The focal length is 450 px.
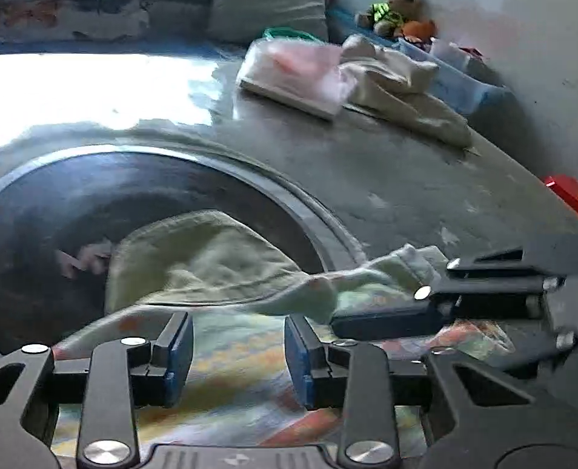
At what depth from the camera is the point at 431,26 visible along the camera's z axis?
1869 mm

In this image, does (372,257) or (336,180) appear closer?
(372,257)

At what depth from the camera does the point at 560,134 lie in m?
1.52

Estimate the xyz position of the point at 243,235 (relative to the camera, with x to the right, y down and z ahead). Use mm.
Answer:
(-27, 0, 271)

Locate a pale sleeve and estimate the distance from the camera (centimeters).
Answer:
(320, 288), 26.1 centimeters

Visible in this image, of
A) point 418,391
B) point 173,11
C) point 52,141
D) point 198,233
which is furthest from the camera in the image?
point 173,11

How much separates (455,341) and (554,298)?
4.02 inches

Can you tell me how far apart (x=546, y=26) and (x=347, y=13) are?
1122 millimetres

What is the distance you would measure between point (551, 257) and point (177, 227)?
0.20 m

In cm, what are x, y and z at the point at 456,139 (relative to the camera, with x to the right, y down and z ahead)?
(24.1, -13.2, 60.1)

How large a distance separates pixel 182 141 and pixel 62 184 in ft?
0.40

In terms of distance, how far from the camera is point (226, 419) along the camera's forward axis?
169 mm

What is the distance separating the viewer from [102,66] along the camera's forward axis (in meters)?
0.46

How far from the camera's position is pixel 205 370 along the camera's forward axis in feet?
0.61

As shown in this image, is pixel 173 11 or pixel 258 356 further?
pixel 173 11

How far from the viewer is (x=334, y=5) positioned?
2273 millimetres

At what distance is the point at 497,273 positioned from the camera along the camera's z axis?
0.21 m

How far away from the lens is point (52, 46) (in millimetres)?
1328
